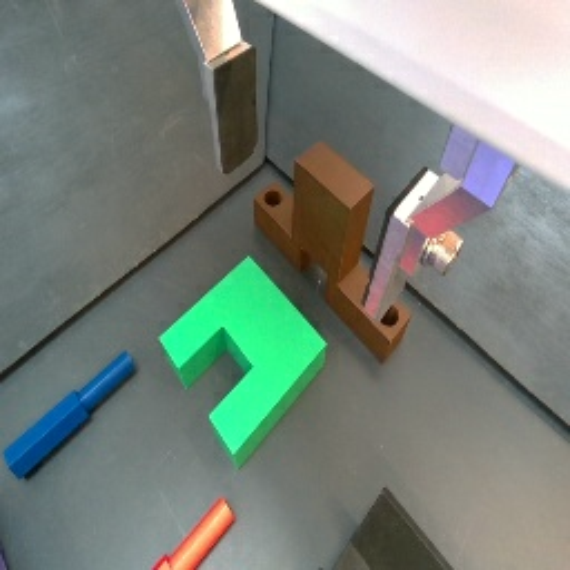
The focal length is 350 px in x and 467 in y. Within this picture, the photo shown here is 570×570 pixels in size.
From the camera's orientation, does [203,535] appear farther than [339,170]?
No

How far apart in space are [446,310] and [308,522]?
19.3cm

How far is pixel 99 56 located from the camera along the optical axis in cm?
32.5

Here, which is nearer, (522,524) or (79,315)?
(522,524)

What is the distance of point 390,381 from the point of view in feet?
1.005

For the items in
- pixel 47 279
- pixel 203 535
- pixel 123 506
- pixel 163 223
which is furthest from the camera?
pixel 163 223

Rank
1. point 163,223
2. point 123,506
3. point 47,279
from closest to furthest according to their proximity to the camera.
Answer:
point 123,506 < point 47,279 < point 163,223

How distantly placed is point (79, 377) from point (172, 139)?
19.8 cm

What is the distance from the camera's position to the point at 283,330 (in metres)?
0.295

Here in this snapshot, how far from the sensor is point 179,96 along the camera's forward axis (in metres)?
0.368

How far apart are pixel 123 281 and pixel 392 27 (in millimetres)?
342

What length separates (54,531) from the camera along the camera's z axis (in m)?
0.251

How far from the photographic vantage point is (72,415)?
10.74 inches

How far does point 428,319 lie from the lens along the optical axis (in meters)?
0.336

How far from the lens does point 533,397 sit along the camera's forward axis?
29.8 cm

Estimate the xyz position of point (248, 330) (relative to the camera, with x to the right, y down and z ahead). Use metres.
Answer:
(-0.025, 0.027, 0.294)

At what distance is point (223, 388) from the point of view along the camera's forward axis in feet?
0.993

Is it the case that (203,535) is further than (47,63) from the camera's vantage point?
No

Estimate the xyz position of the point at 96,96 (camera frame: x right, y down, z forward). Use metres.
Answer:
(-0.171, -0.135, 0.326)

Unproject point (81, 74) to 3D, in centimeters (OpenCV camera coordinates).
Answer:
(-18.1, -14.7, 31.8)

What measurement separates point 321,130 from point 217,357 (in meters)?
0.227

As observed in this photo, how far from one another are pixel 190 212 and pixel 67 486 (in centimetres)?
22.2

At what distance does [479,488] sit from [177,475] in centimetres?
23.4
